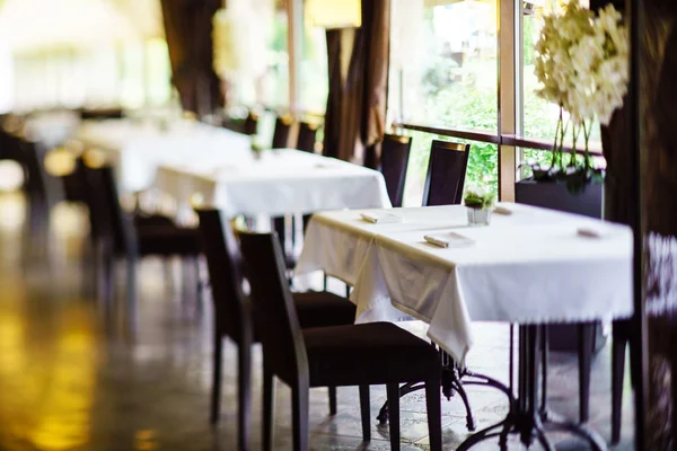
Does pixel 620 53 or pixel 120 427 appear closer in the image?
pixel 620 53

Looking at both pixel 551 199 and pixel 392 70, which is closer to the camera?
pixel 551 199

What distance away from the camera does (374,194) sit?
538cm

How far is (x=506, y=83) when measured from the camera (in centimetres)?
425

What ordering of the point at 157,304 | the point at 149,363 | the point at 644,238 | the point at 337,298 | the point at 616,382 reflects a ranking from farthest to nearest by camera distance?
the point at 157,304 → the point at 149,363 → the point at 337,298 → the point at 616,382 → the point at 644,238

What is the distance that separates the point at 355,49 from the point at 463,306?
3.66 m

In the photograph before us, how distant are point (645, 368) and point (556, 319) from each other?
1.52 metres

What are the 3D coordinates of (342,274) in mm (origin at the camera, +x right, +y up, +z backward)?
(13, -167, -3584)

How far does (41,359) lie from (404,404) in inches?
118

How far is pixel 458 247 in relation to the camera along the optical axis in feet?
9.82

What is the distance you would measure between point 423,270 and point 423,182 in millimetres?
1391

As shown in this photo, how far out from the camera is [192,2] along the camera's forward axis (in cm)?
1146

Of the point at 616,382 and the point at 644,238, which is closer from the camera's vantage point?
the point at 644,238

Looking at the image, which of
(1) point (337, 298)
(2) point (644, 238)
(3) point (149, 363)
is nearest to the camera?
(2) point (644, 238)

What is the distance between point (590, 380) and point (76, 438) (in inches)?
90.8

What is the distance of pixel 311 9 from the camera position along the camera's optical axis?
6.28m

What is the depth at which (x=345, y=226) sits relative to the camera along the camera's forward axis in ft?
11.6

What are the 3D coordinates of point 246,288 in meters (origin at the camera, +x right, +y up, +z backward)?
(-0.54, -0.37, -6.19)

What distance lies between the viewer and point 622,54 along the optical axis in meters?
3.01

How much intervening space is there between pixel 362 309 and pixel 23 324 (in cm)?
384

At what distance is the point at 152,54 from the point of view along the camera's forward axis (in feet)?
46.6

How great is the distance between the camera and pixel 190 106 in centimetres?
1120

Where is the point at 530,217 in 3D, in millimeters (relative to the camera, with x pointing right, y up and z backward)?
(626, 28, -3420)
